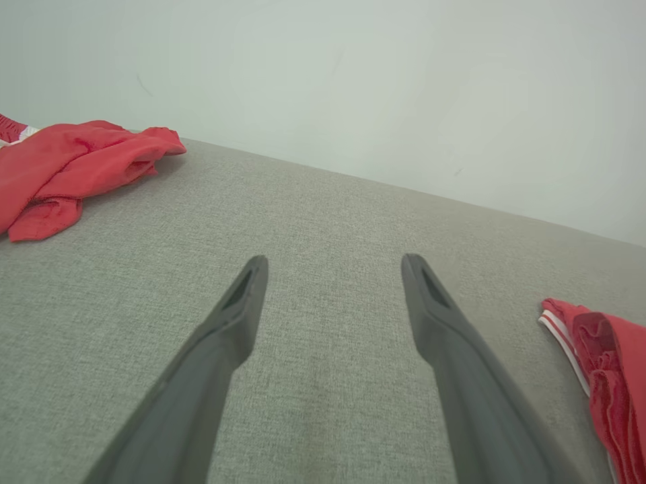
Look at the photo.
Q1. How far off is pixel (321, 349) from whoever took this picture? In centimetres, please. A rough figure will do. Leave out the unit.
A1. 19

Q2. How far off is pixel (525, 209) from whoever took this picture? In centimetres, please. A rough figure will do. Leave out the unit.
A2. 64

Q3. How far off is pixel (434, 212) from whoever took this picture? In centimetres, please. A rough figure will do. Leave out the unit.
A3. 39

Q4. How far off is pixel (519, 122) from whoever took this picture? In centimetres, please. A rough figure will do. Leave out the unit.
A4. 56

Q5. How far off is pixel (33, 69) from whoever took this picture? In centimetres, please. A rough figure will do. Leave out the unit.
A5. 54

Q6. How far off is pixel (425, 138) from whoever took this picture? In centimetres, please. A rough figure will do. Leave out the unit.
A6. 58

